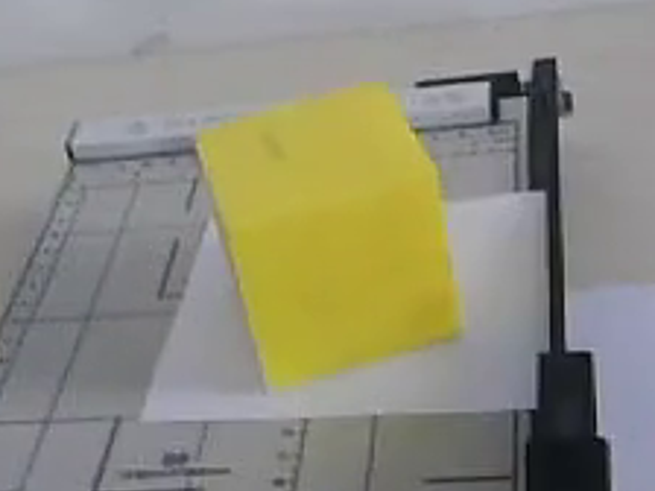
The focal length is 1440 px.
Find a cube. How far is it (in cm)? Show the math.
Pixel: (323, 185)
Opposite edges: (301, 103), (376, 358)
Span in the image = √((376 - 301)² + (358 - 103)²) = 266 px
Real span ≈ 7.9 cm
Depth = focal length × real span / span in the image = 1440 × 7.9 / 266 = 42.8 cm
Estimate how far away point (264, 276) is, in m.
0.394
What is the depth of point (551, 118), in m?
0.504
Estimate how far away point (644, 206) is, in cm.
51.9
